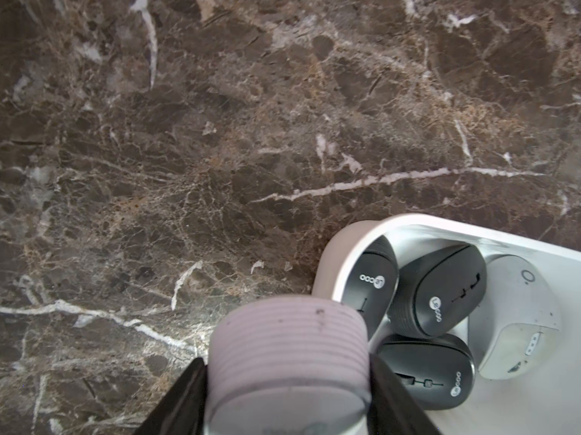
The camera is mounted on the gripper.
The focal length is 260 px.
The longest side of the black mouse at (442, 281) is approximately 91 millimetres.
